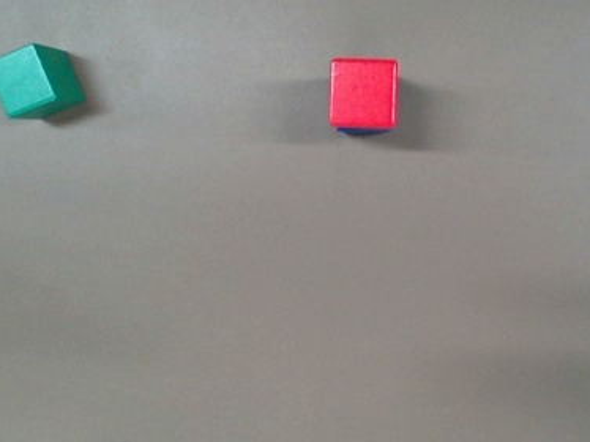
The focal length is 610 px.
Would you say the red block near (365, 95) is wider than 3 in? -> Nope.
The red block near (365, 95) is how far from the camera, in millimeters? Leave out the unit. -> 458
